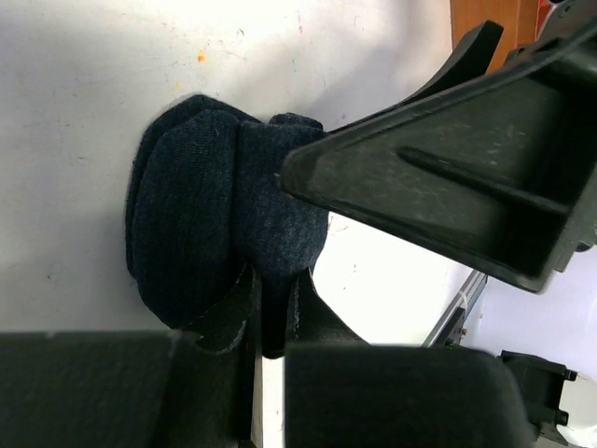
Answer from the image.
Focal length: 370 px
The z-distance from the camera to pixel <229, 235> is 13 centimetres.
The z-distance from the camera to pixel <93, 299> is 11 centimetres.
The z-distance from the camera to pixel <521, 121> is 11 centimetres.
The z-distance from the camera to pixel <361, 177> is 11 centimetres.
